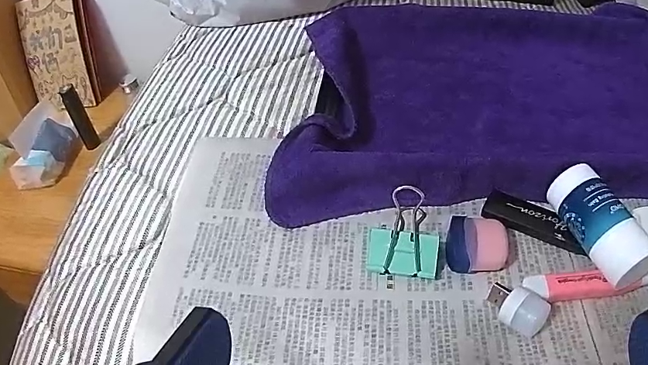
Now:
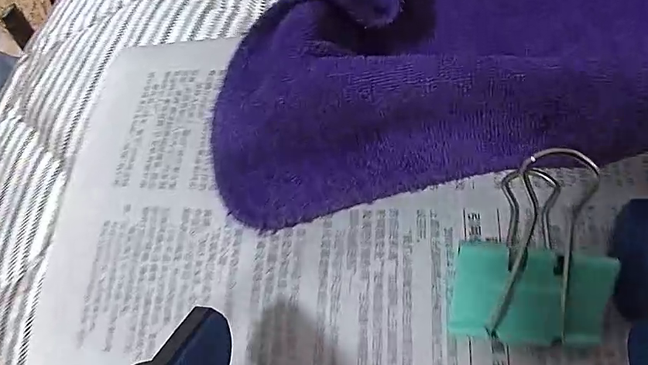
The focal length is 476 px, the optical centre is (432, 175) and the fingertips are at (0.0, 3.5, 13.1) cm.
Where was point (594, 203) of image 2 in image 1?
[441, 220]
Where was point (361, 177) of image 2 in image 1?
[335, 207]
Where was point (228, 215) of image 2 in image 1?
[270, 221]
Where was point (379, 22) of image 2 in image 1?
[344, 136]
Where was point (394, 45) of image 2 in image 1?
[353, 147]
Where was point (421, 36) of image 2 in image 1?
[367, 142]
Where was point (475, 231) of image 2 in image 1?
[383, 231]
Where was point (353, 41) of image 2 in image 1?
[332, 145]
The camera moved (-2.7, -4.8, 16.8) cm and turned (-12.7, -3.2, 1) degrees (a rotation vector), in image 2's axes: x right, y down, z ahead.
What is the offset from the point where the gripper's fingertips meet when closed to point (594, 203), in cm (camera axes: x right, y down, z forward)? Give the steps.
Match in image 1: (441, 220)
Lens distortion: small
With the camera's turn undone = (441, 220) rotated by (12.7, 3.2, -1) degrees = (468, 114)
Disparity in x = 468 − 594 = -126 px
Pixels from centre = 468 − 432 = 36 px
Depth = (focal length × move right − pixels from centre × move ahead) / disparity = (476 × (-2.7) − 36 × 16.8) / (-126) = (-1285.2 − 604.8) / (-126) = -1890 / (-126) = 15.0 cm
Right of the camera ≈ 5.4 cm
Down from the camera ≈ 0.9 cm
Offset = (right, down, depth) − fingertips = (5.4, 0.9, 15.0) − (0.0, 3.5, 13.1) = (5.4, -2.6, 1.9) cm
Between the fingers? no
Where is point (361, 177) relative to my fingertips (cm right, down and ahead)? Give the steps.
Match in image 1: (335, 207)
Lens distortion: small
With the camera's turn undone = (335, 207) rotated by (12.7, 3.2, -1) degrees = (361, 103)
Disparity in y = 103 − 177 = -74 px
Pixels from centre = 103 − 175 = -72 px
Depth = (focal length × move down − pixels from centre × move ahead) / disparity = (476 × (-4.8) − (-72) × 16.8) / (-74) = (-2284.8 − (-1209.6)) / (-74) = -1075.2 / (-74) = 14.5 cm
Right of the camera = (x − centre x) × depth / focal length = (361 − 432) × 14.5 / 476 = -2.2 cm
Down from the camera = (y − centre y) × depth / focal length = (177 − 175) × 14.5 / 476 = 0.1 cm
Offset = (right, down, depth) − fingertips = (-2.2, 0.1, 14.5) − (0.0, 3.5, 13.1) = (-2.2, -3.4, 1.4) cm
Between the fingers? no
